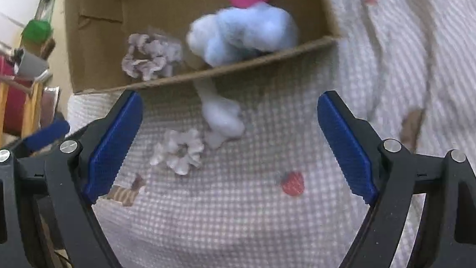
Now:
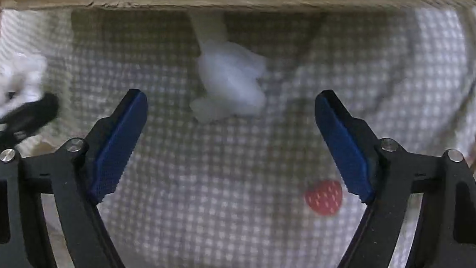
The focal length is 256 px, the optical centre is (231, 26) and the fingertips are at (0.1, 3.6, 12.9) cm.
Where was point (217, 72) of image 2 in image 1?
[214, 115]
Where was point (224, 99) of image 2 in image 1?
[221, 131]
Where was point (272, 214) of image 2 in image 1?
[262, 201]
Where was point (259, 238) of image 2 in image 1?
[255, 219]
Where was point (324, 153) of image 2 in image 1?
[285, 154]
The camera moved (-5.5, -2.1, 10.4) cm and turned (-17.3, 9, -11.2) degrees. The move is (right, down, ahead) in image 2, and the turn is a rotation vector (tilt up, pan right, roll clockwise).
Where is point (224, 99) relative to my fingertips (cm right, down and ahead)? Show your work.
Same point in image 1: (221, 131)
Lens distortion: too large to triangulate
Depth by eye: about 12.0 cm
Right of the camera = (x - centre x) * depth / focal length = (224 - 231) * 12.0 / 256 = -0.3 cm
Down from the camera = (y - centre y) * depth / focal length = (99 - 26) * 12.0 / 256 = 3.4 cm
Offset = (right, down, depth) - fingertips = (-0.3, 3.4, 12.0) - (0.1, 3.6, 12.9) = (-0.4, -0.2, -0.9) cm
Would closing now pinch that exact spot? yes
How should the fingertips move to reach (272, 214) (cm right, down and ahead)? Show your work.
Same point in image 1: (262, 201)
Lens distortion: large, but it mostly cancels out here
Corrected for the turn = (262, 201) rotated by (17.3, -9, 11.2) degrees = (197, 104)
Shift in y = 104 - 214 = -110 px
Pixels from centre = 104 - 26 = 78 px
Depth = (focal length * move down - pixels from centre * move ahead) / shift = (256 * (-2.1) - 78 * 10.4) / (-110) = (-537.6 - 811.2) / (-110) = -1348.8 / (-110) = 12.3 cm
Right of the camera: about 2.5 cm
Down from the camera: about 11.4 cm
Offset = (right, down, depth) - fingertips = (2.5, 11.4, 12.3) - (0.1, 3.6, 12.9) = (2.4, 7.8, -0.6) cm
Would closing now pinch that exact spot? no
